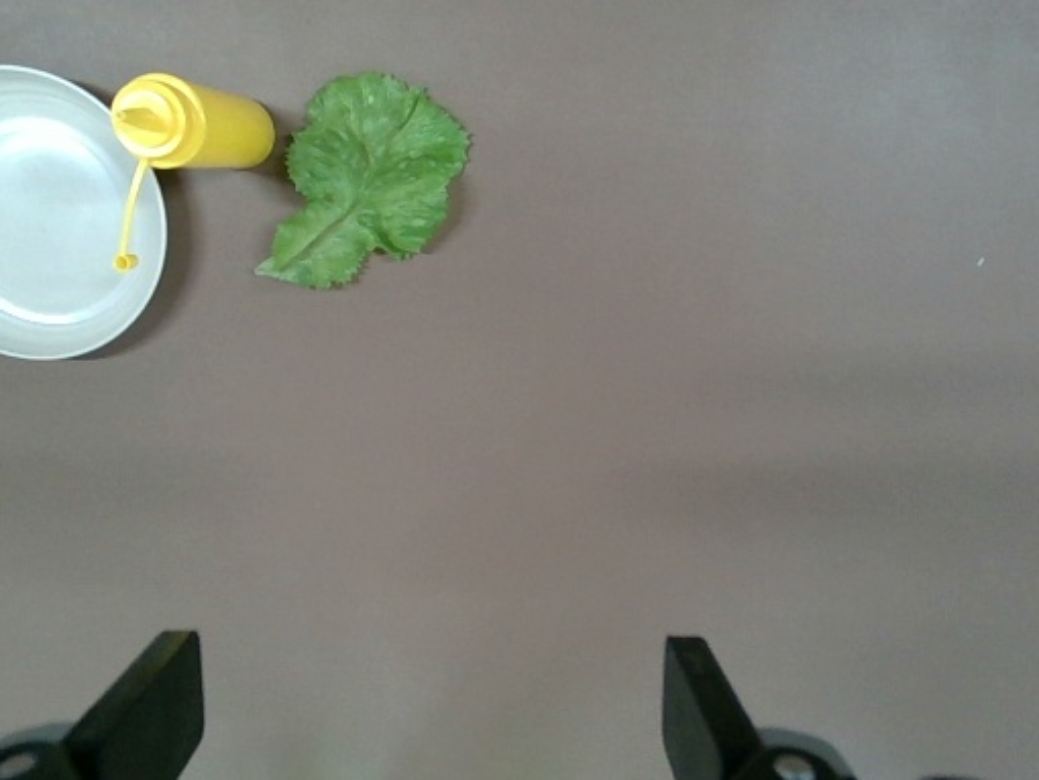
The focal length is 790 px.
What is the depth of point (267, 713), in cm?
64.9
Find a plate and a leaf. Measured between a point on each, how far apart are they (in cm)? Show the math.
Plate: pixel (5, 176), depth: about 54.6 cm
Leaf: pixel (375, 155), depth: about 52.6 cm
Gap across the image: about 26.3 cm
Depth gap = 54.6 - 52.6 = 2.0 cm
Distance = sqrt(gap across the image^2 + depth gap^2) = sqrt(26.3^2 + 2.0^2) = 26.4 cm
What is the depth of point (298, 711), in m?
0.647
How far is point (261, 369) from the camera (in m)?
0.579
